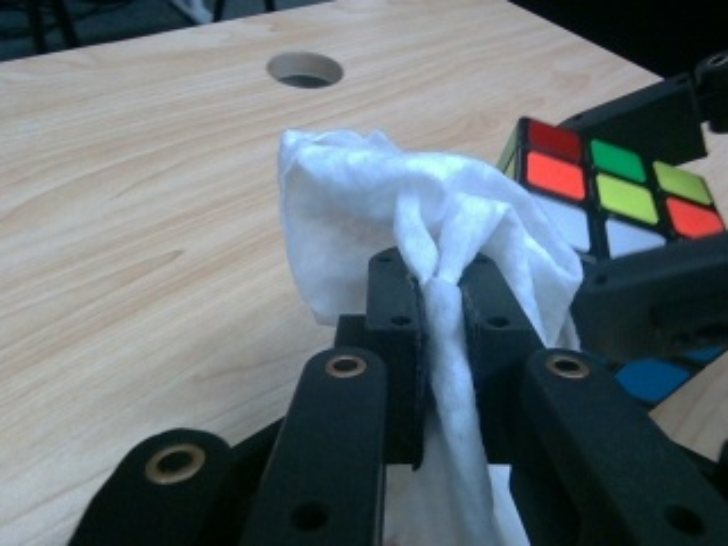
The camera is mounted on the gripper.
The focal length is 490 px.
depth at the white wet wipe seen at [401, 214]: 8.7 centimetres
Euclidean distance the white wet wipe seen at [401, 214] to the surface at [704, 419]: 16.7 centimetres
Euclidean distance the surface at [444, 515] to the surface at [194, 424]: 10.9 centimetres
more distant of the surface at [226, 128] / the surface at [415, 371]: the surface at [226, 128]
